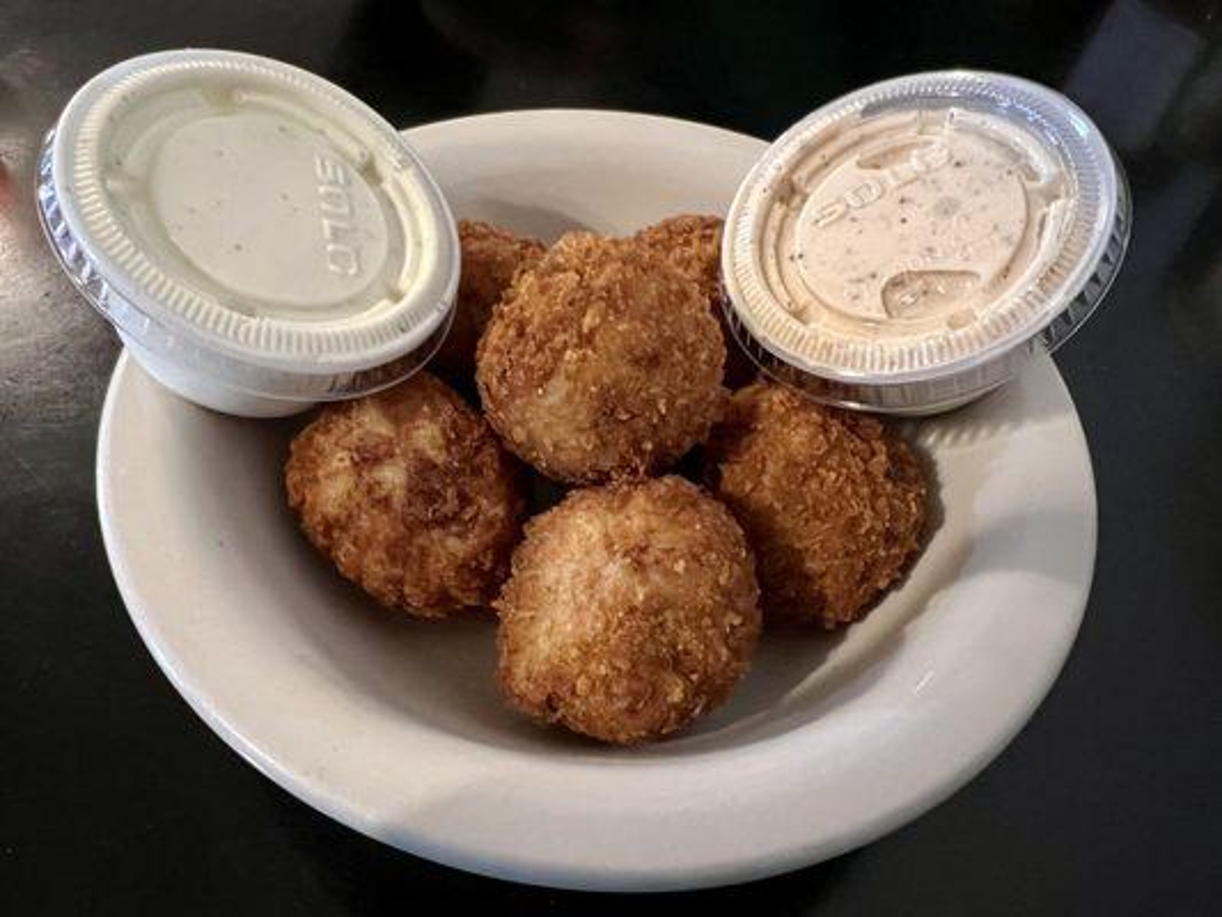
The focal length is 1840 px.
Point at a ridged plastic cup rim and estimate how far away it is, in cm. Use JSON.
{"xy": [218, 326], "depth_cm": 28.5}
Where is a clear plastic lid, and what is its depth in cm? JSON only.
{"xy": [251, 225], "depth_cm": 29.9}
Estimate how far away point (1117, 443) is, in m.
0.390
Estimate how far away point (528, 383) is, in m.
0.295
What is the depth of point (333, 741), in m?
0.269
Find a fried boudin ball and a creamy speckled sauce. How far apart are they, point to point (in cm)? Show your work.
Fried boudin ball: at (629, 610), depth ≈ 28.2 cm
Creamy speckled sauce: at (913, 223), depth ≈ 31.4 cm
Gap across the image ≈ 8.0 cm
Depth gap = 31.4 - 28.2 = 3.2 cm
Distance = √(gap across the image² + depth gap²) = √(8.0² + 3.2²) = 8.6 cm
